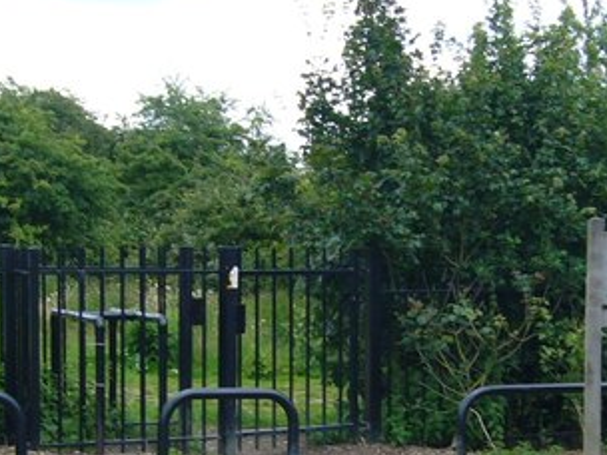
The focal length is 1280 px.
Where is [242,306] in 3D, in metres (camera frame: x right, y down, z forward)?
(-0.48, 0.62, 10.08)

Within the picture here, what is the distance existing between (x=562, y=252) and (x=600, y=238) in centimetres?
208

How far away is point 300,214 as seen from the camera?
38.5 feet

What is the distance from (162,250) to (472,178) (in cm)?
297

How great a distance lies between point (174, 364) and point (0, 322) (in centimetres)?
613

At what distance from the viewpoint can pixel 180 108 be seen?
4254cm

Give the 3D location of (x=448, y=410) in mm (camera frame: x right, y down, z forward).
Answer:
(1261, 1592, 11123)

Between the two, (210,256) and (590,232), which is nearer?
(590,232)

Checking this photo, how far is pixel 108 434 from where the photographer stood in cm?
1061

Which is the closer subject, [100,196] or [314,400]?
[314,400]

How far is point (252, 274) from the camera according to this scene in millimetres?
10065

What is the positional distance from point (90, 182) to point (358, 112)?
19.1m

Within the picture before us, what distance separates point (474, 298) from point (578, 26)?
710 cm

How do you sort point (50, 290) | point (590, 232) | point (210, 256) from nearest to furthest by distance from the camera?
1. point (590, 232)
2. point (210, 256)
3. point (50, 290)

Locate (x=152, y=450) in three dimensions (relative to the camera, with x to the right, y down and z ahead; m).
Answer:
(-1.20, 1.77, 10.12)

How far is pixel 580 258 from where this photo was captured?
11571 mm

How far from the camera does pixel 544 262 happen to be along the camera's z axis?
11.1 meters

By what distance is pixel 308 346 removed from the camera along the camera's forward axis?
35.1 feet

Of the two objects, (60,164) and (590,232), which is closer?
(590,232)

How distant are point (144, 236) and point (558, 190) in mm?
19827

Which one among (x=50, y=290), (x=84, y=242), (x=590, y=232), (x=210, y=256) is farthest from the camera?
(x=84, y=242)

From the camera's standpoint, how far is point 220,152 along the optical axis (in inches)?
1503

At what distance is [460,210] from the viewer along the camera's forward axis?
36.5 feet
